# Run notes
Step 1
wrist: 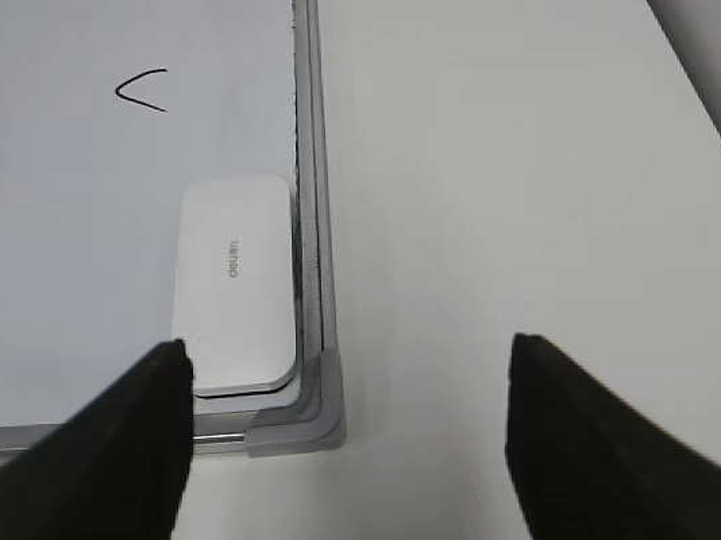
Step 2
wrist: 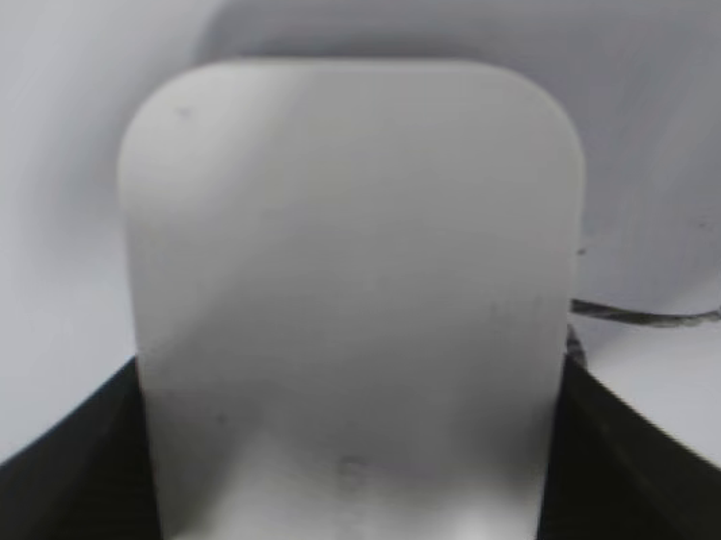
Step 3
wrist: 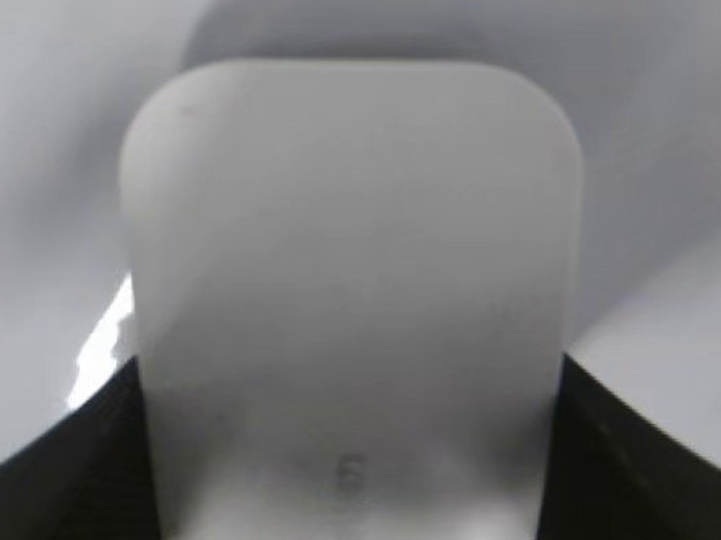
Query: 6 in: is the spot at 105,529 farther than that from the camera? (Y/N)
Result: N
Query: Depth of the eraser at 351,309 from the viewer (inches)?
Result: 3.7 in
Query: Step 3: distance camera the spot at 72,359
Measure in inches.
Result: 5.9 in
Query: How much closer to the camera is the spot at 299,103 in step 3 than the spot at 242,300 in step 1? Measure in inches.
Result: 10.0 in
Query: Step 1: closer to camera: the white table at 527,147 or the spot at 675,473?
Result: The spot at 675,473
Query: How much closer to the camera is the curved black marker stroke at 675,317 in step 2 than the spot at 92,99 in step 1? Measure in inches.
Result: 12.3 in
